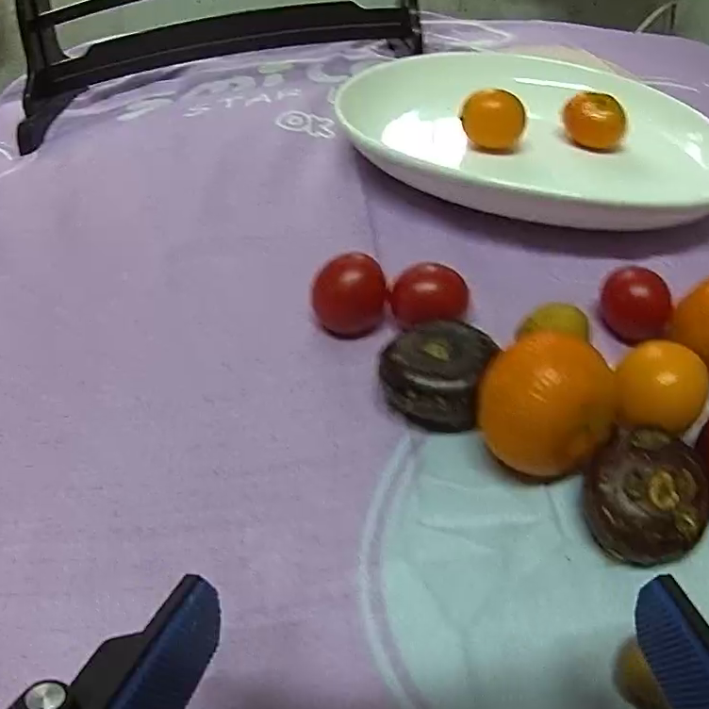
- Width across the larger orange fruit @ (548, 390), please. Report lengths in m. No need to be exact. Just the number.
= 0.04
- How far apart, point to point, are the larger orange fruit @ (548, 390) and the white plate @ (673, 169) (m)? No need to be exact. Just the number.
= 0.26
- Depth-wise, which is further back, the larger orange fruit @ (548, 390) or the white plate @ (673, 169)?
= white plate
